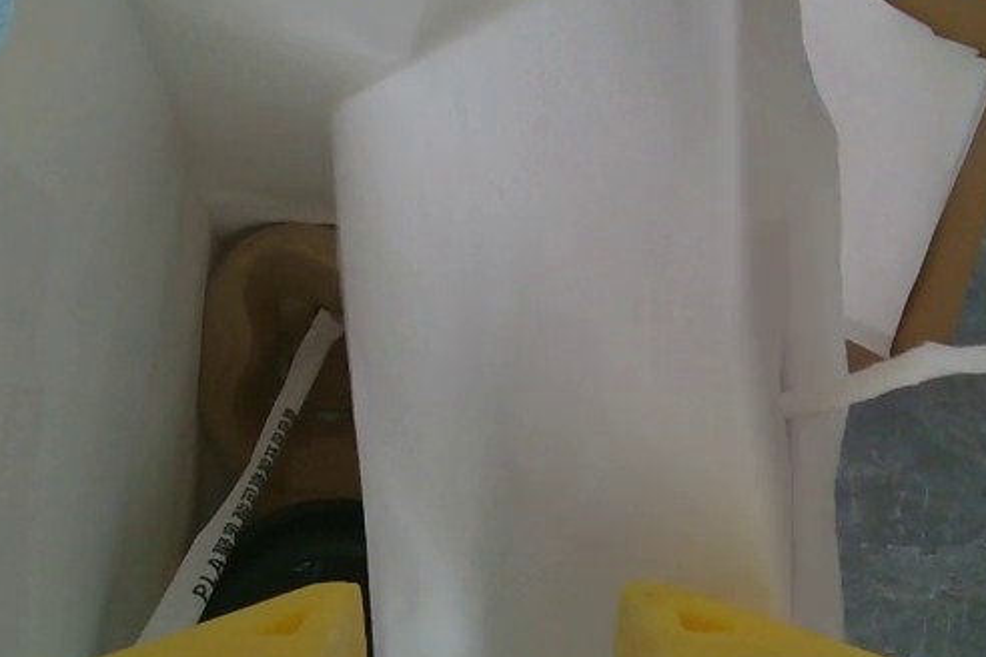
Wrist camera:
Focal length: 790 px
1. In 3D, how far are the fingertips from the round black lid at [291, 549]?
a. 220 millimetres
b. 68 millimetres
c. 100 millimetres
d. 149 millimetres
d
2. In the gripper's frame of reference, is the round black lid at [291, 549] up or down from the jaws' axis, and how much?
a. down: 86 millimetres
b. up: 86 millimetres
a
